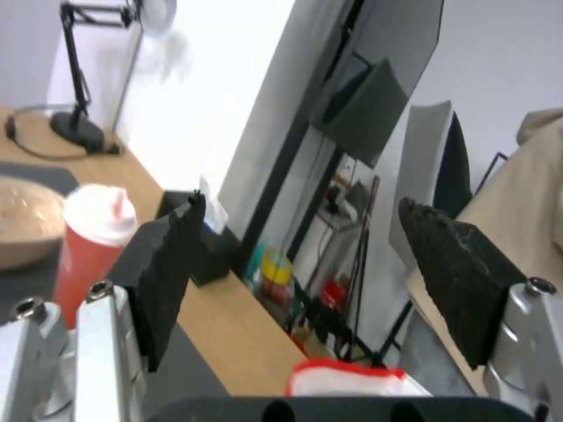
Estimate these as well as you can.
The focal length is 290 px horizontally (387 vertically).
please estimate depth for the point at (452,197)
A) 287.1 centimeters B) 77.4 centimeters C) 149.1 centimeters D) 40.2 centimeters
C
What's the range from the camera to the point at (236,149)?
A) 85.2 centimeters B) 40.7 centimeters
A
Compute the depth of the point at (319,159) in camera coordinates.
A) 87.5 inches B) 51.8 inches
B
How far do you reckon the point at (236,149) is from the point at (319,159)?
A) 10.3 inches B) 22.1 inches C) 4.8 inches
B
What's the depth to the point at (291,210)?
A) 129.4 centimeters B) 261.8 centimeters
A
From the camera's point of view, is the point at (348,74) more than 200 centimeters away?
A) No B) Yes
A
